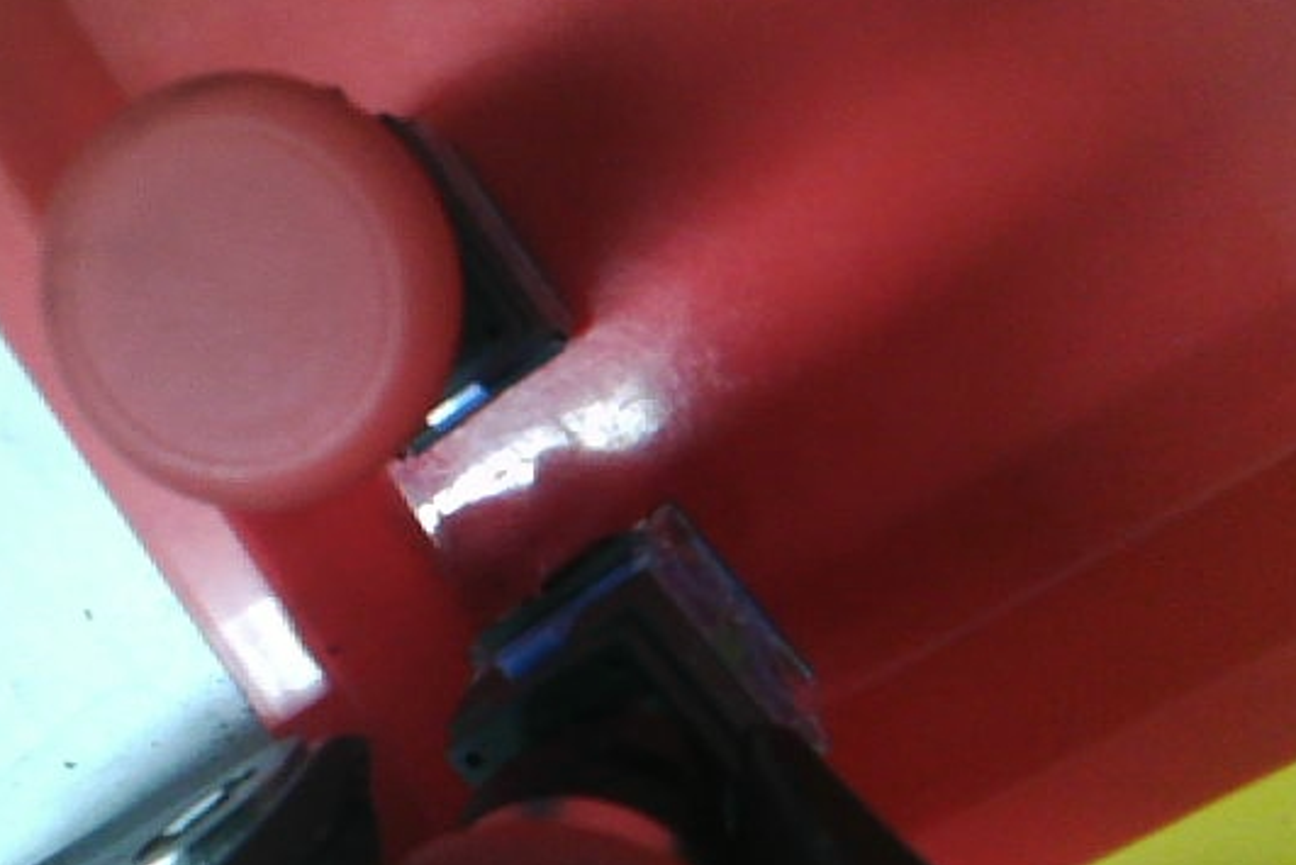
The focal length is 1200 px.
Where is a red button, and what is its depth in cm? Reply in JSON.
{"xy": [254, 286], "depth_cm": 10.4}
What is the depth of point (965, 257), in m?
0.169
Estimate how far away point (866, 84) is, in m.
0.167
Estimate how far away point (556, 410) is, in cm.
18.0
